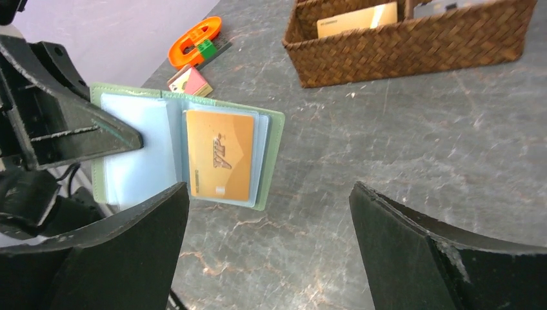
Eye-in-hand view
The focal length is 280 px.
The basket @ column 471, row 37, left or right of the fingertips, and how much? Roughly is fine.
Right by 8 inches
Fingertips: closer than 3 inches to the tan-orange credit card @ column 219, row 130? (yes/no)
No
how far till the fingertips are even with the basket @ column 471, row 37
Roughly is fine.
8 inches
